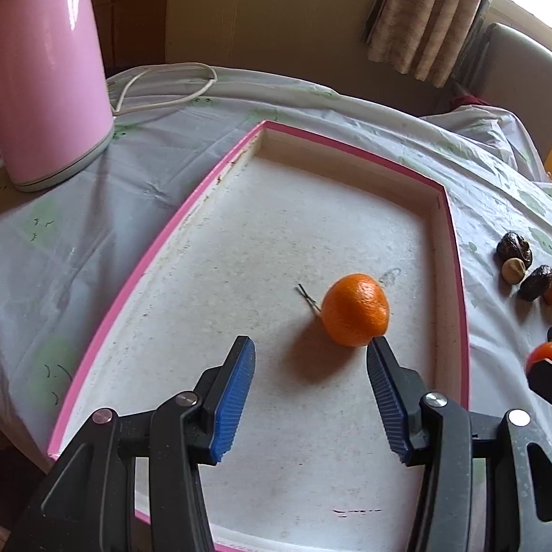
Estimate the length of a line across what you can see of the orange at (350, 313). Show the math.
Physical size: about 3.7 cm
Edges: (325, 328), (384, 293)
Size in the image = sqrt((384 - 325)^2 + (328 - 293)^2) = 69 px
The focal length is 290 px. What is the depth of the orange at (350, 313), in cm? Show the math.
Distance from the camera = focal length * physical size / size in the image = 290 * 3.7 / 69 = 15.6 cm
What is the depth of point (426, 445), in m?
0.063
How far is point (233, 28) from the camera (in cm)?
101.6
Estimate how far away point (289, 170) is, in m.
0.256
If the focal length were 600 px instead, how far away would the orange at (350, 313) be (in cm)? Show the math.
Distance from the camera = focal length * physical size / size in the image = 600 * 3.7 / 69 = 32.2 cm
